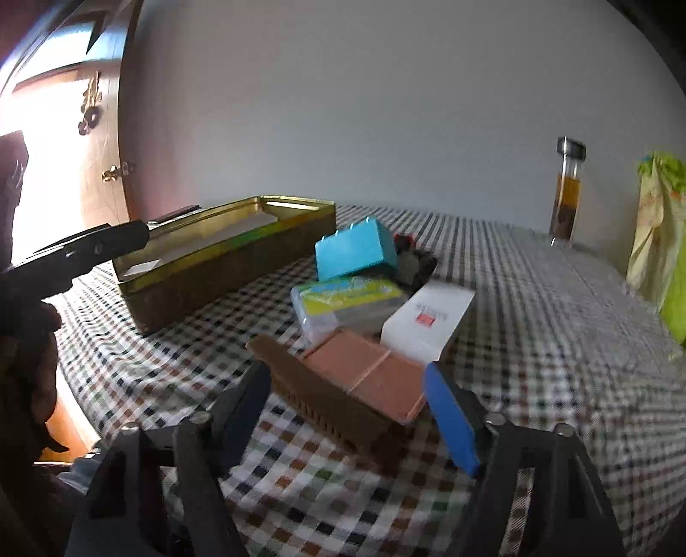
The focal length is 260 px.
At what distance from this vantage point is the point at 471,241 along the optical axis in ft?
1.22

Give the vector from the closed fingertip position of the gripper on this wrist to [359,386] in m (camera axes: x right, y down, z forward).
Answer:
(0.006, 0.010, -0.002)

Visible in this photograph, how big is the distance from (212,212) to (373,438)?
41.5 centimetres

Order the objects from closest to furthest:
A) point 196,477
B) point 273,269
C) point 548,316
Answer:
point 196,477 → point 548,316 → point 273,269

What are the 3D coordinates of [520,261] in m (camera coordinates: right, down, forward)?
(0.245, -0.047, 0.309)

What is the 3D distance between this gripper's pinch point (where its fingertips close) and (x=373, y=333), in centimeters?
5.3

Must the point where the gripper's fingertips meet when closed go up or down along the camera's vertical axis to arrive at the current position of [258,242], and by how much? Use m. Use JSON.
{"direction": "up", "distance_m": 0.090}

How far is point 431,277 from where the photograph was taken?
10.47 inches

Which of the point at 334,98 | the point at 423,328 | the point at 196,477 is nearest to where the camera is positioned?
the point at 196,477

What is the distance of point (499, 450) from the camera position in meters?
0.05

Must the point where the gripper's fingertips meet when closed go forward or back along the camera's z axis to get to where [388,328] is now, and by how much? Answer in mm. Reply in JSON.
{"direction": "forward", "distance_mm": 28}

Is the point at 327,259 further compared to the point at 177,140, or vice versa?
the point at 177,140

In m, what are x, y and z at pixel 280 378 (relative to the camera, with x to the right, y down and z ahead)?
(-0.033, 0.042, 0.125)

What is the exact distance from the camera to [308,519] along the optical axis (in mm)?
80

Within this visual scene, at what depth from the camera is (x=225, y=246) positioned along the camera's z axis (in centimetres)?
22.5

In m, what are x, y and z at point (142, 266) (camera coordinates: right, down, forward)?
(-0.244, -0.034, 0.245)

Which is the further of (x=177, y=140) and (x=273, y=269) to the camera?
(x=177, y=140)

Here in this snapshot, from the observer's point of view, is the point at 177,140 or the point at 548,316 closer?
the point at 548,316

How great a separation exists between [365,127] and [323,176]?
0.15 metres

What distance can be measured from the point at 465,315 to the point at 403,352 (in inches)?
2.18

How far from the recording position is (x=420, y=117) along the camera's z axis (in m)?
0.43

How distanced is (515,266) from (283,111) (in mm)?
597

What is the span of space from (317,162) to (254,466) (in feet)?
1.97

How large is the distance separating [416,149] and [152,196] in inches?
39.44

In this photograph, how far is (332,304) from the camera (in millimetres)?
178

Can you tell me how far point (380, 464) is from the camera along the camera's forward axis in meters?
0.10

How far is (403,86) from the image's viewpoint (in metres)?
0.41
